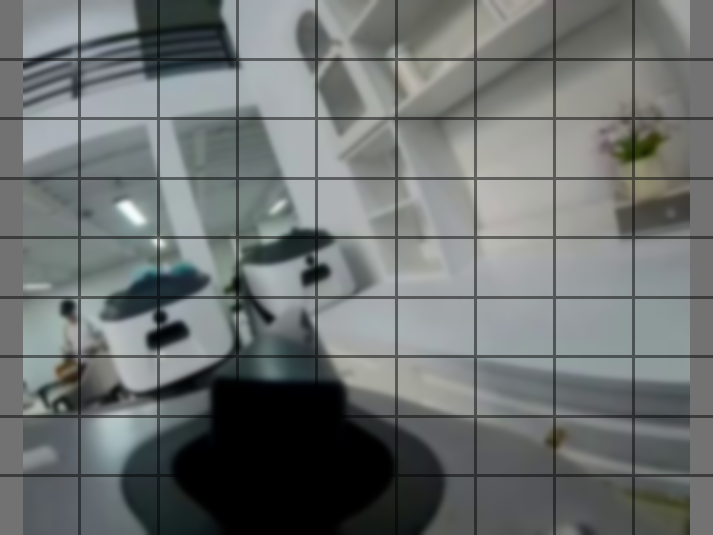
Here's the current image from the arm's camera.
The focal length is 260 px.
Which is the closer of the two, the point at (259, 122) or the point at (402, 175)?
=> The point at (402, 175)
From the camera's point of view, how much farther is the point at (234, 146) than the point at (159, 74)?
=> Approximately 4.2 feet
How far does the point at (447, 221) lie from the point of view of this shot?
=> Approximately 2.6 feet
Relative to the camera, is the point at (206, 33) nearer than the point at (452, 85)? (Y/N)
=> N
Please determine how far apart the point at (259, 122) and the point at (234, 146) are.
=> Approximately 1.8 feet
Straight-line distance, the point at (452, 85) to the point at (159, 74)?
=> Approximately 8.6 feet
